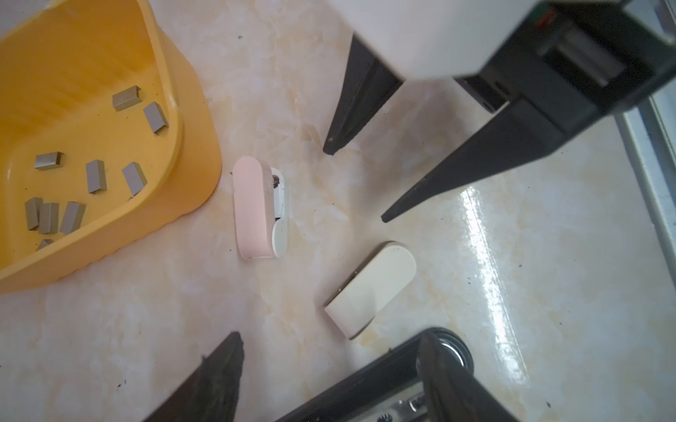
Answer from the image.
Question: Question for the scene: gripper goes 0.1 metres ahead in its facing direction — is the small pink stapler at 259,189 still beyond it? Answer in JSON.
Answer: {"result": false}

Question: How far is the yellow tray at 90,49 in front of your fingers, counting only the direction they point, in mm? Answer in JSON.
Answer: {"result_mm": 171}

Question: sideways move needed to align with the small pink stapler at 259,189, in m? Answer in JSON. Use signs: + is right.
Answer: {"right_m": -0.044}

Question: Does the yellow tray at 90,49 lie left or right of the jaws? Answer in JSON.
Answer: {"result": "left"}

